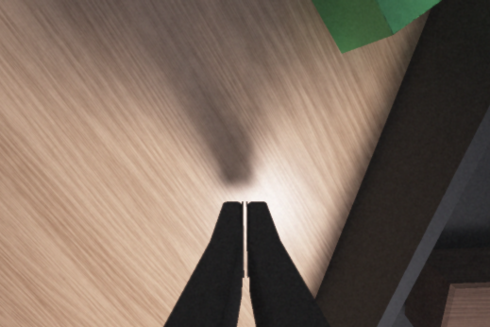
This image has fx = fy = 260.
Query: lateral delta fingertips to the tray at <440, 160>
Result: Best guess: 6.4 cm to the right.
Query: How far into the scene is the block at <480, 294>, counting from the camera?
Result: About 11.4 cm from the camera.
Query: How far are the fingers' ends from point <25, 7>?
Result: 13.0 cm away.
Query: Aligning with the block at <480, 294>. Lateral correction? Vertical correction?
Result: I'd say 10.3 cm to the right and 3.3 cm down.
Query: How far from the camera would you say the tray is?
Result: About 8.6 cm.
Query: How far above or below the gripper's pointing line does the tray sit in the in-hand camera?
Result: Nudge it 3.1 cm up.
